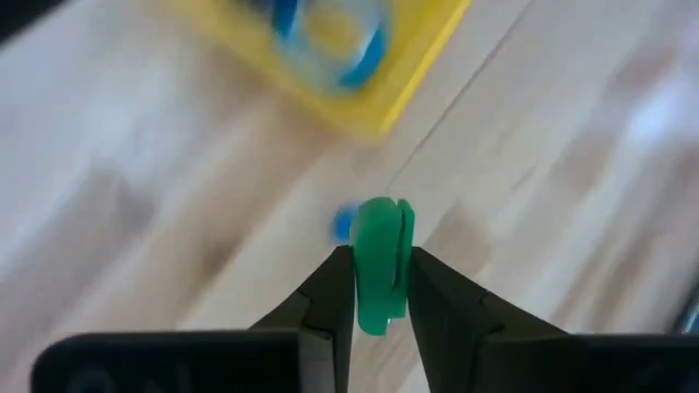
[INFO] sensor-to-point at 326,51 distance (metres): 0.179
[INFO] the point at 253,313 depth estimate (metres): 0.194
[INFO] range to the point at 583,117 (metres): 0.263
